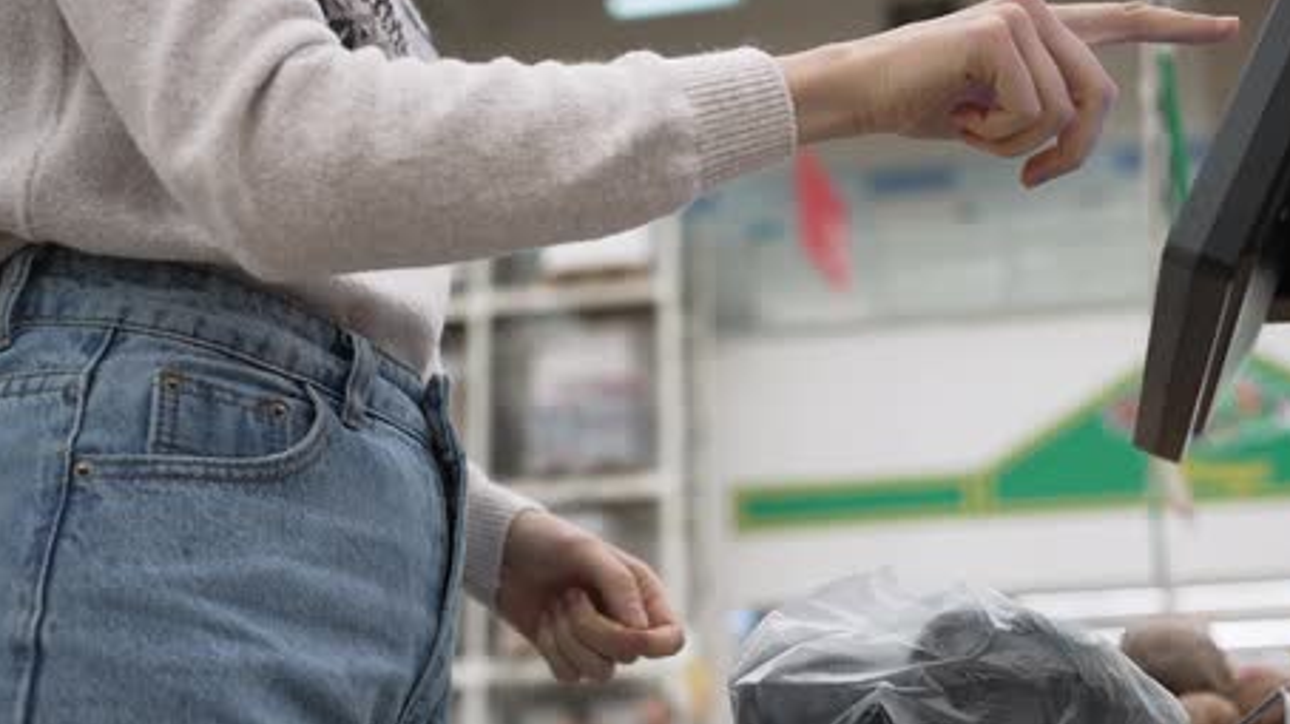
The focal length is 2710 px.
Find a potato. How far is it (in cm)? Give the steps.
Location: (1180, 657)
Edge pixels: (1126, 634), (1234, 682)
Span in the image = √((1234 − 1126)² + (682 − 634)²) = 118 px
Physical span ≈ 8.5 cm
Depth = focal length × physical span / span in the image = 2710 × 8.5 / 118 = 195.2 cm
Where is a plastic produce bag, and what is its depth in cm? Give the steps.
Location: (936, 685)
Edge pixels: (737, 674), (1186, 714)
Span in the image = √((1186 − 737)² + (714 − 674)²) = 451 px
Physical span ≈ 22.0 cm
Depth = focal length × physical span / span in the image = 2710 × 22.0 / 451 = 132.2 cm
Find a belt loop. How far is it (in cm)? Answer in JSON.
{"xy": [9, 296], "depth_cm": 122.4}
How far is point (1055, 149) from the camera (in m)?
1.307
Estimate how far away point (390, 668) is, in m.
1.273
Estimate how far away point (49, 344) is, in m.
1.212
